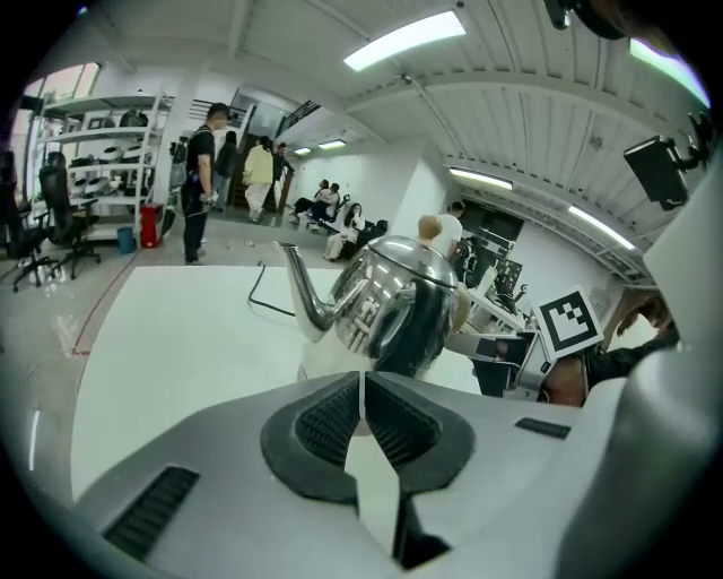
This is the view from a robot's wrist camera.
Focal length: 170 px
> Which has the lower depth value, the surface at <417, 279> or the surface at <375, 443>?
the surface at <417, 279>
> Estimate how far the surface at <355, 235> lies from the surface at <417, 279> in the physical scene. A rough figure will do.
approximately 2.9 m
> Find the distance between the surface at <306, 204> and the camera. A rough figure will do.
approximately 3.5 m
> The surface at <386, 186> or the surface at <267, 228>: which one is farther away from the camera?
the surface at <386, 186>
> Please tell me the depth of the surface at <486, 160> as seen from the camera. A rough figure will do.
approximately 2.3 m
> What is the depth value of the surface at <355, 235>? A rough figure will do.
approximately 2.9 m
